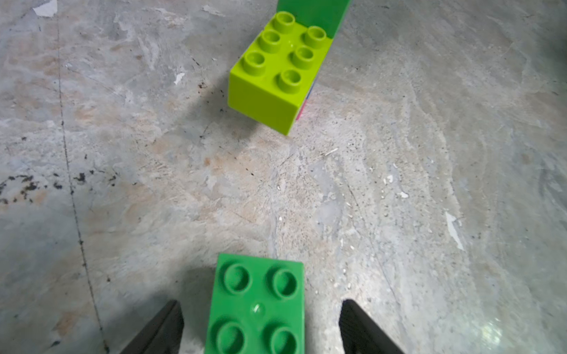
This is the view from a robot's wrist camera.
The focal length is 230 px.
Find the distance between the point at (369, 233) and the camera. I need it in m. 0.142
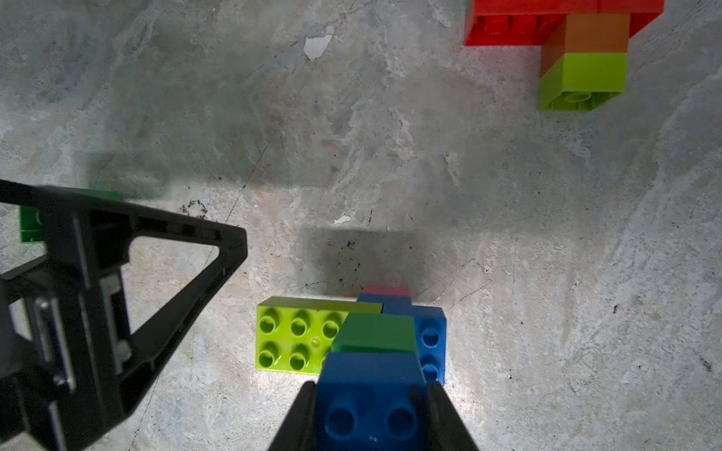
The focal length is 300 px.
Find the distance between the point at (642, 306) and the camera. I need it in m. 0.191
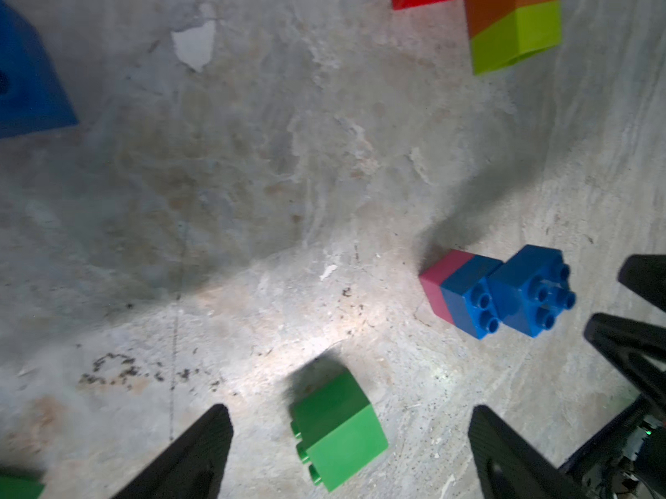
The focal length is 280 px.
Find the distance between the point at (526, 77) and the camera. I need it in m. 0.180
